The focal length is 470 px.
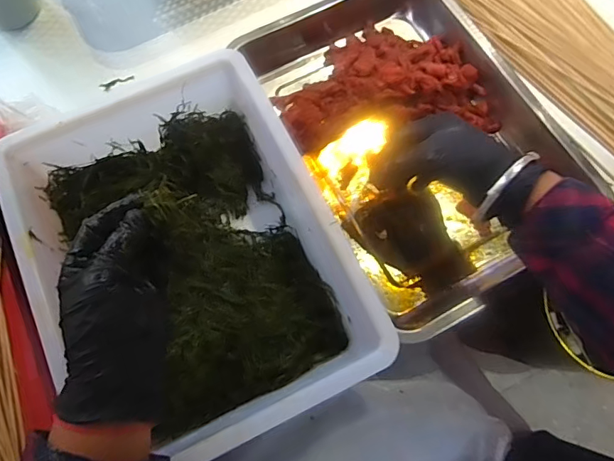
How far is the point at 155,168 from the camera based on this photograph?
459 mm

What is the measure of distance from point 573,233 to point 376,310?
5.78 inches

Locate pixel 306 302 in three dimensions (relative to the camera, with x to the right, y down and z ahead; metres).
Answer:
(-0.001, 0.066, 0.435)

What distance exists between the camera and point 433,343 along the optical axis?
0.485 metres

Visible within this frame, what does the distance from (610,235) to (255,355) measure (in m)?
0.283

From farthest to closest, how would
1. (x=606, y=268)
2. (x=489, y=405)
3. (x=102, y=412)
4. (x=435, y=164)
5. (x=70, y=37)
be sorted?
1. (x=70, y=37)
2. (x=489, y=405)
3. (x=435, y=164)
4. (x=606, y=268)
5. (x=102, y=412)

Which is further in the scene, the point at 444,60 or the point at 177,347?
the point at 444,60

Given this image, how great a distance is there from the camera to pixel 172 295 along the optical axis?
42.6 cm

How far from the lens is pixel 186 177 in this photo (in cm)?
46.0

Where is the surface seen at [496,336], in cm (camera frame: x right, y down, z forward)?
(38.1, 21.2, 98.3)

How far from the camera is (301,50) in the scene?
55.1cm

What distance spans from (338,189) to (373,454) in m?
0.246

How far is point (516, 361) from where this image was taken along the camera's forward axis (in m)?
0.978

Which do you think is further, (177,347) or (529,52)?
(529,52)

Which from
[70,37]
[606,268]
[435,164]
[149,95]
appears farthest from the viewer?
[70,37]

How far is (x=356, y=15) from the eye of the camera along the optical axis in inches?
21.50

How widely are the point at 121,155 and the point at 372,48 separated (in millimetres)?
292

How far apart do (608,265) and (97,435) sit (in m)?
0.343

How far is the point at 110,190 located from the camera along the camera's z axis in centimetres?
45.4

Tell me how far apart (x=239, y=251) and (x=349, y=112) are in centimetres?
19.0

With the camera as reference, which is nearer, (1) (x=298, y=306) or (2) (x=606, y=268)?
(2) (x=606, y=268)

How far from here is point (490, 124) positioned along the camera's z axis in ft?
1.677

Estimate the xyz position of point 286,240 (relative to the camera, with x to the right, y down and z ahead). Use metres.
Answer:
(-0.020, 0.009, 0.455)
